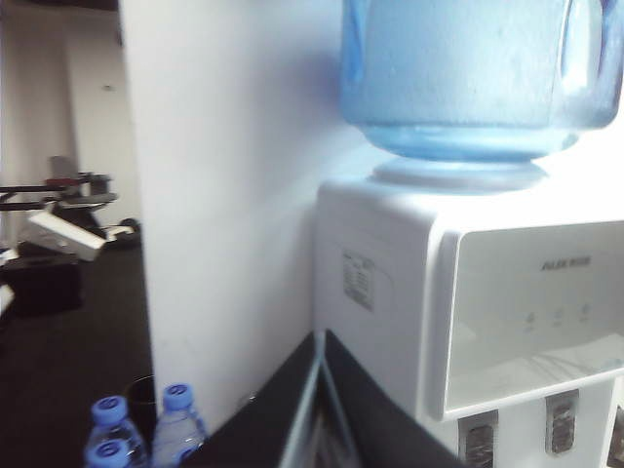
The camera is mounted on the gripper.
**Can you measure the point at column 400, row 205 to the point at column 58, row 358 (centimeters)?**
252.6 cm.

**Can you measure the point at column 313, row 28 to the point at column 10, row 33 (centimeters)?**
452.4 cm.

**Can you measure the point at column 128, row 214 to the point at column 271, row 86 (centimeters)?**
475.0 cm.

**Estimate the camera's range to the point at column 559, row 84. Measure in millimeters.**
362 mm.

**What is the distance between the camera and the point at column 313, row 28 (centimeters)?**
51.5 cm.

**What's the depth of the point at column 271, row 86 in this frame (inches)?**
20.3 in.

